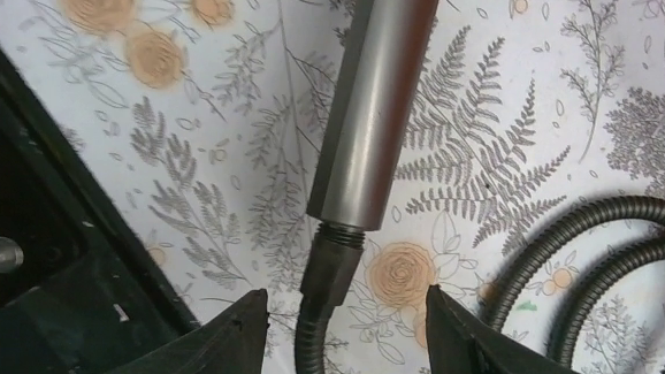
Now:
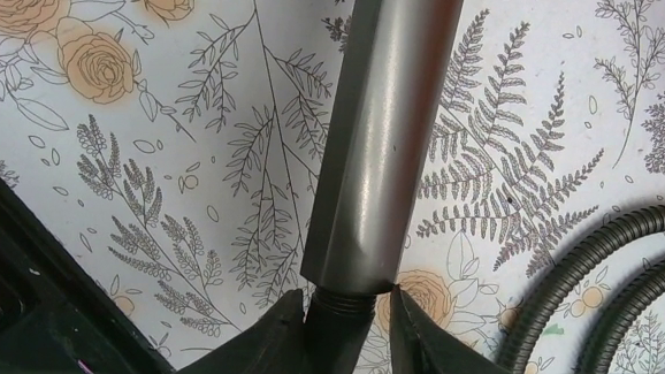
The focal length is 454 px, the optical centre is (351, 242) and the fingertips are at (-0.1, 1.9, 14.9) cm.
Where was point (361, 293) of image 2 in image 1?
[353, 226]
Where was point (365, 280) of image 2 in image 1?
[356, 215]
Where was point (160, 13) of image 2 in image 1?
[206, 19]
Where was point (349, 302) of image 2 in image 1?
[344, 235]
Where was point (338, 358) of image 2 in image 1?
[334, 280]
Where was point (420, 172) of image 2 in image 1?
[402, 138]
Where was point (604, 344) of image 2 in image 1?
[571, 320]
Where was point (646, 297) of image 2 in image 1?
[609, 278]
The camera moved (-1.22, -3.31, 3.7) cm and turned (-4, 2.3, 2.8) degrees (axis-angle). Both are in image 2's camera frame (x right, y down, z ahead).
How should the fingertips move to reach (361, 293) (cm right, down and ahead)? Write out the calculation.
In image 1: (353, 226)
Lens distortion: small
Without the rotation = (353, 226) rotated by (4, -2.3, -2.8) degrees = (333, 194)
Parallax in y = 194 - 293 = -99 px
Pixels from centre = 194 - 242 = -48 px
Depth = (focal length · move down - pixels from centre · move ahead) / parallax = (454 · (-3.31) - (-48) · 3.7) / (-99) = (-1502.74 - (-177.6)) / (-99) = -1325.14 / (-99) = 13.4 cm
Right of the camera = (x - centre x) · depth / focal length = (361 - 351) · 13.4 / 454 = 0.3 cm
Down from the camera = (y - centre y) · depth / focal length = (293 - 242) · 13.4 / 454 = 1.5 cm
Offset = (right, down, depth) - fingertips = (0.3, 1.5, 13.4) - (-0.1, 1.9, 14.9) = (0.4, -0.4, -1.5) cm
Is that point where the fingertips would close? maybe
